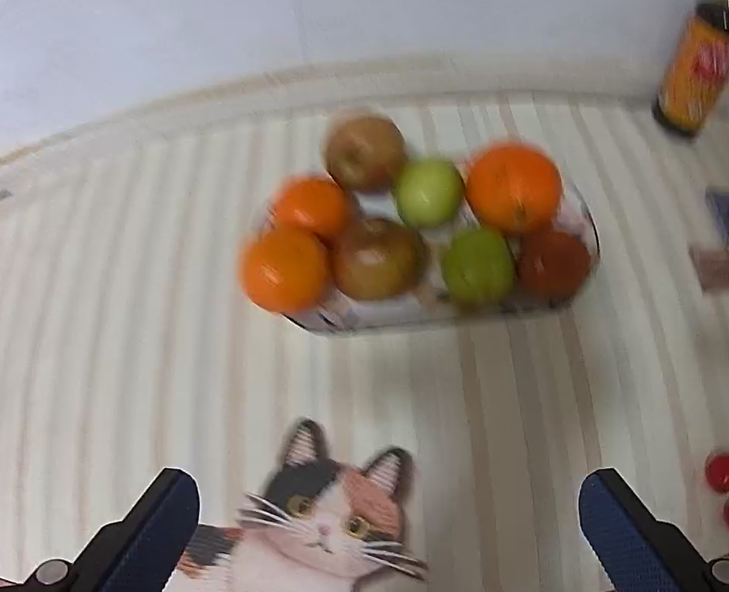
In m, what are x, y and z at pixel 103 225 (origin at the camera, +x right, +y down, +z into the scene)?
(-0.273, -0.078, 0.436)

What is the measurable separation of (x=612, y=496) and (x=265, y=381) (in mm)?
290

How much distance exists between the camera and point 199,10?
0.36 m

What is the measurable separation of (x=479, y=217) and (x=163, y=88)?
354 millimetres

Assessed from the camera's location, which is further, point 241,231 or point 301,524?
point 241,231

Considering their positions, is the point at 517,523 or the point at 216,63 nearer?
the point at 517,523

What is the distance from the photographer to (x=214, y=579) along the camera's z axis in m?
0.28

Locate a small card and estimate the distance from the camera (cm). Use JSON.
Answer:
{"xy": [720, 270], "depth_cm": 35.4}

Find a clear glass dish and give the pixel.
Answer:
[586,228]

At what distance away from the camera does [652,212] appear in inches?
15.25

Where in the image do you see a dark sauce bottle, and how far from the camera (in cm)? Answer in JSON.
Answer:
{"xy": [701, 59], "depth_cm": 33.6}

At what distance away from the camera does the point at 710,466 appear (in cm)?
27.0

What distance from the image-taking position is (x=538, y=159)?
0.32 metres

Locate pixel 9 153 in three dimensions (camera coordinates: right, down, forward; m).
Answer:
(-0.454, -0.192, 0.458)

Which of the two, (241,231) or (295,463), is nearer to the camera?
(295,463)

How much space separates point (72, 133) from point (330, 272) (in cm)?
39.4

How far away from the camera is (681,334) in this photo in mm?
330

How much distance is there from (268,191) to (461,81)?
0.23 meters

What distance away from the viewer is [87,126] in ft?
1.50

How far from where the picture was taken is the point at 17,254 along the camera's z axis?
1.435 ft
